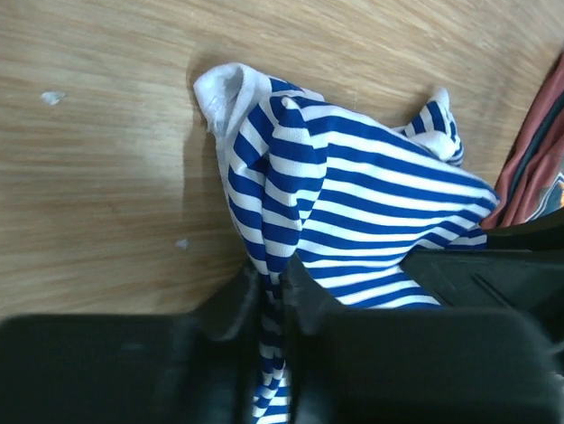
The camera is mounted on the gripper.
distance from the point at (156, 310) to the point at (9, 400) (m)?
0.103 meters
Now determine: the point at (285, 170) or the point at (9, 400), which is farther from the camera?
the point at (285, 170)
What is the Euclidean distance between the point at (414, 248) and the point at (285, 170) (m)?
0.119 meters
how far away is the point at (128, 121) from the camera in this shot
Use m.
0.099 meters
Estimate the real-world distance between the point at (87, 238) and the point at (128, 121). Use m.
0.036 meters
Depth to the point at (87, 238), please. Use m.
0.103 meters
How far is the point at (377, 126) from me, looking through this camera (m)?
0.139 meters
